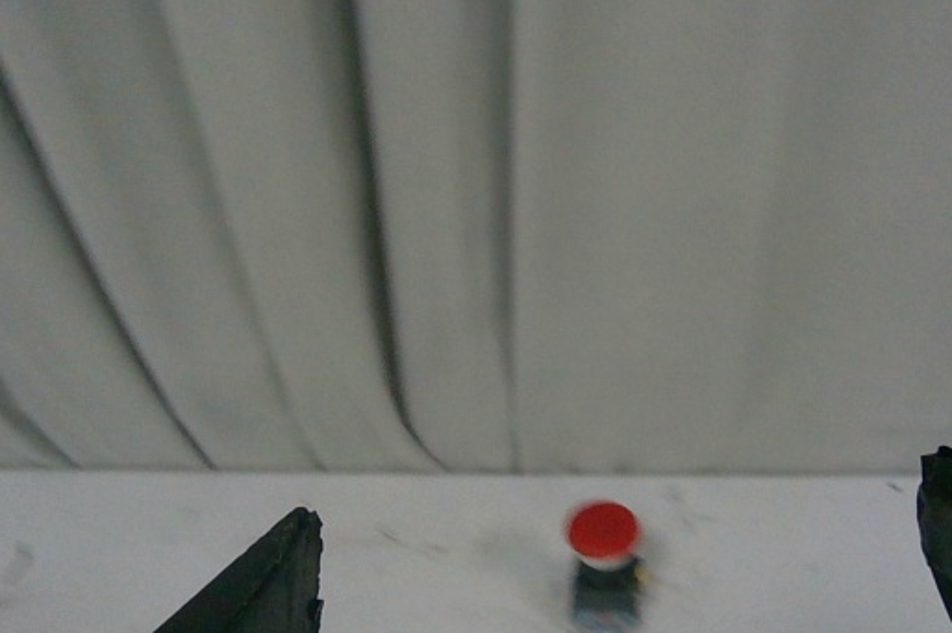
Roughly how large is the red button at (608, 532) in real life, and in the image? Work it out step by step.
Real span ≈ 3.7 cm
Endpoints: (565, 532), (639, 532)
Apparent span = 639 - 565 = 74 px
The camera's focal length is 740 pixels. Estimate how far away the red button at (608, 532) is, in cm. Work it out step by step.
Distance from the camera = focal length × real span / apparent span = 740 × 3.7 / 74 = 37.0 cm
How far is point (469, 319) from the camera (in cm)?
41.7
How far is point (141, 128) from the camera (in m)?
0.366
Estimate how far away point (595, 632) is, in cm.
40.0
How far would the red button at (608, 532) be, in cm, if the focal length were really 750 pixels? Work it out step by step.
Distance from the camera = focal length × real span / apparent span = 750 × 3.7 / 74 = 37.5 cm
